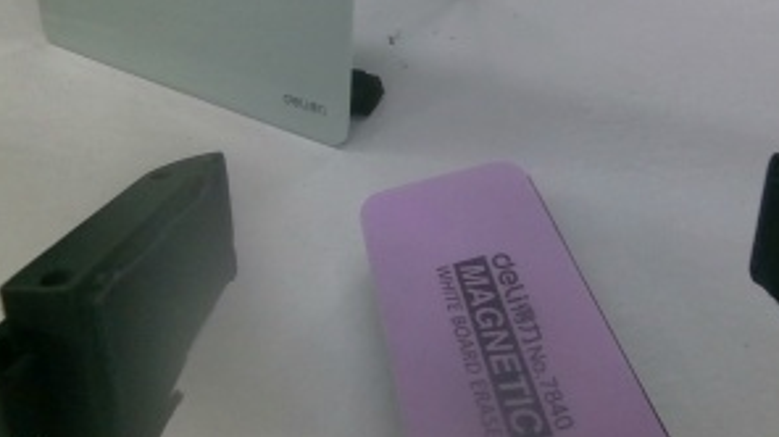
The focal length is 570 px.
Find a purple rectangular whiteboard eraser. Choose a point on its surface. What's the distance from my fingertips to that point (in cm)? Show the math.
Where the fingertips would meet: at (483, 169), depth ~ 11.2 cm
Purple rectangular whiteboard eraser: at (514, 380), depth ~ 12.2 cm
Forward = object depth - fingertip depth = 12.2 - 11.2 = 1.0 cm
Right of the fingertips ~ 0.7 cm
Down from the fingertips ~ 4.6 cm
Straight-line distance = sqrt(forward**2 + right**2 + down**2) = sqrt(1.0**2 + 0.7**2 + 4.6**2) = 4.8 cm
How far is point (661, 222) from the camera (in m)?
0.184
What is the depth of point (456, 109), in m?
0.237
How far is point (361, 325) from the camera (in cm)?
16.7
